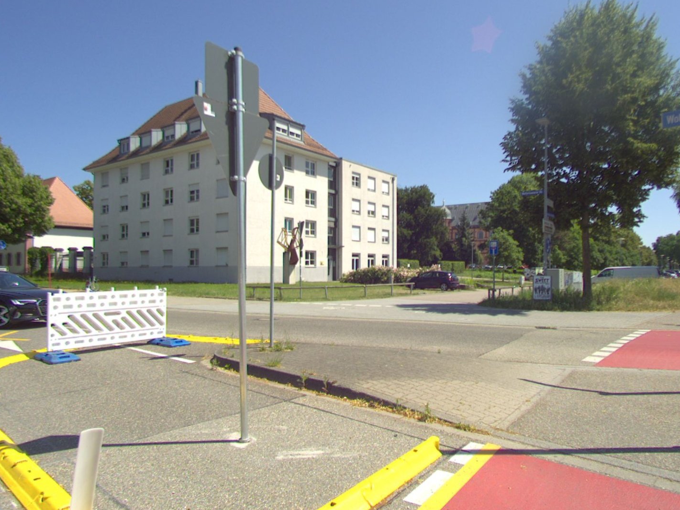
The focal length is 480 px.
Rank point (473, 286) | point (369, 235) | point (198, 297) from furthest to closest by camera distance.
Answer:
point (369, 235)
point (473, 286)
point (198, 297)

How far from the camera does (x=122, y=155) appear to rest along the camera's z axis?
48.3 meters

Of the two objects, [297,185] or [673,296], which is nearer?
[673,296]

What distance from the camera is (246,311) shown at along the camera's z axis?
17685 mm

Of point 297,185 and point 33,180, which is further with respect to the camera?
point 297,185

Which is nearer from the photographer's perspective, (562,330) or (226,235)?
(562,330)

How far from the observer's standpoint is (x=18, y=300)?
1197 cm

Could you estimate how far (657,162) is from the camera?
17.4 m

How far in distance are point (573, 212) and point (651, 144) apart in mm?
3609

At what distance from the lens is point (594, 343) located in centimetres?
930

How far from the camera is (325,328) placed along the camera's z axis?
12.0 meters

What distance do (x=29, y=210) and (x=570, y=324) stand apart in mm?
36281

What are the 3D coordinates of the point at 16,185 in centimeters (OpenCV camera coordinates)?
(-2267, -474, 3414)

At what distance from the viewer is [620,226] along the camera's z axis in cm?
1974

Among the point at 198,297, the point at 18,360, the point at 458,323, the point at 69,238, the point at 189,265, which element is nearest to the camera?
the point at 18,360

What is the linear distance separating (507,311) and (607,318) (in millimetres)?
3274

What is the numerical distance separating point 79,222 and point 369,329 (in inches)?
2620

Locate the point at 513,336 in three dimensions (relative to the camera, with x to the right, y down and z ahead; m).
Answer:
(3.77, 1.72, 10.27)

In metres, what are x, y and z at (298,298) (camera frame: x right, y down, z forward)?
(-1.97, 2.00, 22.77)

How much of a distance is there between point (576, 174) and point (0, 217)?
36.6 metres

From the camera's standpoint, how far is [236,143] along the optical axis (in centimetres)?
369

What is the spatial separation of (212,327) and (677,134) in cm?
1709

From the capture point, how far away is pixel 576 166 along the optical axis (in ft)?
62.3
